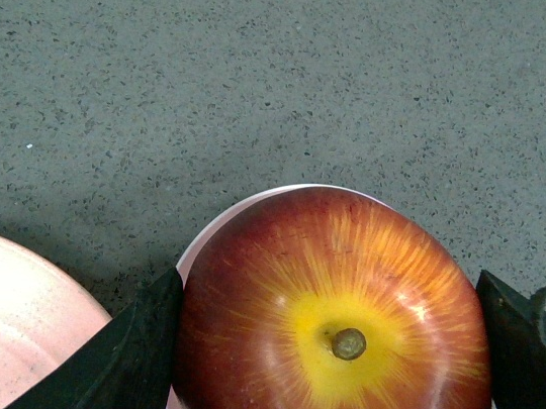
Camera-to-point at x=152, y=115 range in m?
0.214 m
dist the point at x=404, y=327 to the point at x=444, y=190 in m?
0.168 m
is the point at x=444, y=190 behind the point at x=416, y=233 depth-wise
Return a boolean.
True
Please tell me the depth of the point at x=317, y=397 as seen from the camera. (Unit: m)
0.075 m
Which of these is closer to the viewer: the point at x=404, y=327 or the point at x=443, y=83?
The point at x=404, y=327
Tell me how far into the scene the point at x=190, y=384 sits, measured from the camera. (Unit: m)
0.082 m
